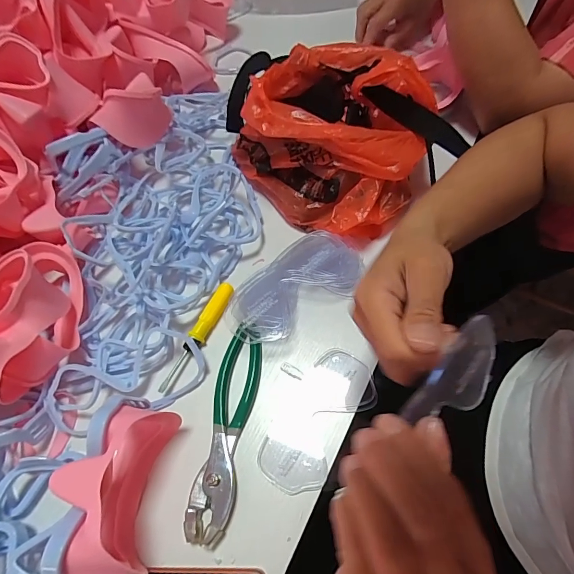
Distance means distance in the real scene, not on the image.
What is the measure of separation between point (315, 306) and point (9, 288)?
31.6 centimetres

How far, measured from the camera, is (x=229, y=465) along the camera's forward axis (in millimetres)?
320

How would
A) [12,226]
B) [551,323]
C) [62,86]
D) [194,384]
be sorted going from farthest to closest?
[551,323] → [62,86] → [12,226] → [194,384]

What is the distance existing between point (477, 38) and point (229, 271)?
15.42 inches

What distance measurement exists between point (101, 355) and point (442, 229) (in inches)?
13.39

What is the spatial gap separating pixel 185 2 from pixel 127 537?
689 mm

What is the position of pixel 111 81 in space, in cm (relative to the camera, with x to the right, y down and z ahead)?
(-24.4, -28.1, 56.6)

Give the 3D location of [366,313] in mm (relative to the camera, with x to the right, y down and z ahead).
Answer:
(49, 18, 221)

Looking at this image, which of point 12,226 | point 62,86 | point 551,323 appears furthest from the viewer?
point 551,323

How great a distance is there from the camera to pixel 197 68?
0.581 metres

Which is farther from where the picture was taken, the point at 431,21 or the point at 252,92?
the point at 431,21

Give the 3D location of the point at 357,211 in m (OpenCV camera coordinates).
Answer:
(0.077, -0.077, 0.403)

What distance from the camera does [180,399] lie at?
362 millimetres

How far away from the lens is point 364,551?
12.9 centimetres

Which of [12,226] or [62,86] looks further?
[62,86]

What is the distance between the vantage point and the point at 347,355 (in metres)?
0.370

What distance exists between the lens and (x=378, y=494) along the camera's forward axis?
0.461 feet

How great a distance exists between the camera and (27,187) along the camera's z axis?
17.35 inches

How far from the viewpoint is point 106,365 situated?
375mm

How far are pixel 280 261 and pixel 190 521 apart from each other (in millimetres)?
264

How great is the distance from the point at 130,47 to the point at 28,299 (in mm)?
408

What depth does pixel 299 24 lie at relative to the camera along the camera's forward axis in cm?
71.9
